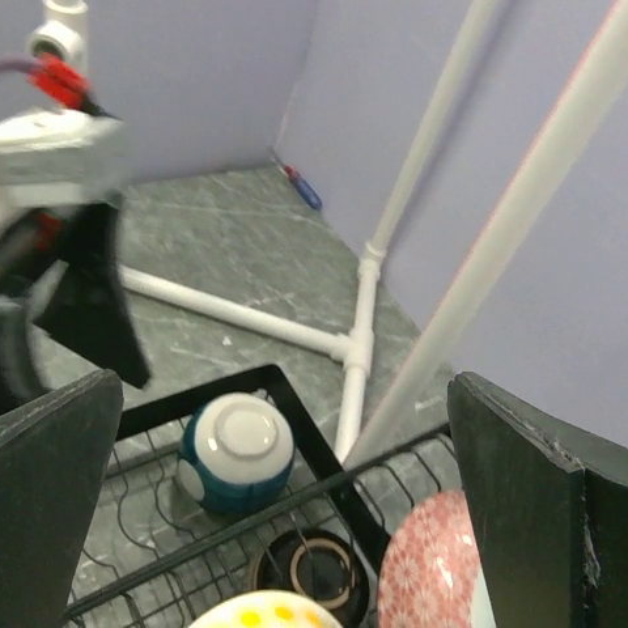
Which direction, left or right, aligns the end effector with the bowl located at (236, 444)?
left
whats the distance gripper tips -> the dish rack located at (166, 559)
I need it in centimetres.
18
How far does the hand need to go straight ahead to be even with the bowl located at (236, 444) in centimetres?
16
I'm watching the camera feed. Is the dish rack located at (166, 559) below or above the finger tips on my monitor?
below
